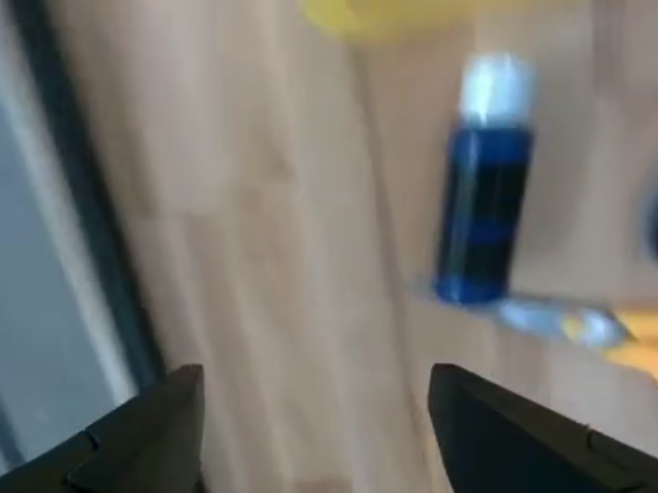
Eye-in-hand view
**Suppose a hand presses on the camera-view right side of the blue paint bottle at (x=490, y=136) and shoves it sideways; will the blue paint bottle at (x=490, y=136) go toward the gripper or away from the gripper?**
Toward the gripper.

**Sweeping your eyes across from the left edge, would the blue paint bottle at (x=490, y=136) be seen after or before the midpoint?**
After.

